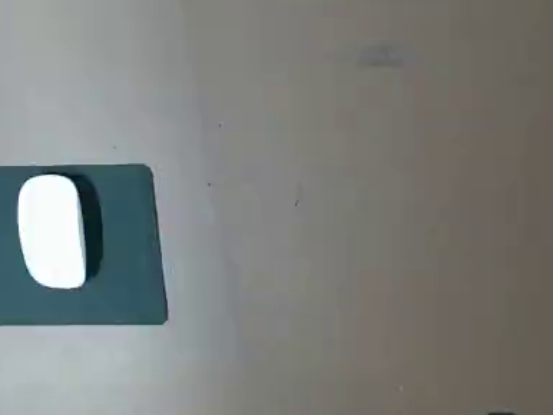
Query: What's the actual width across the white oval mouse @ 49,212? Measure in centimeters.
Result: 6.5 cm
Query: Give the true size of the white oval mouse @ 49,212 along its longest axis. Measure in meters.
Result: 0.111 m
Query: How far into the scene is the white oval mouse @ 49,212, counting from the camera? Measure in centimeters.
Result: 52.3 cm
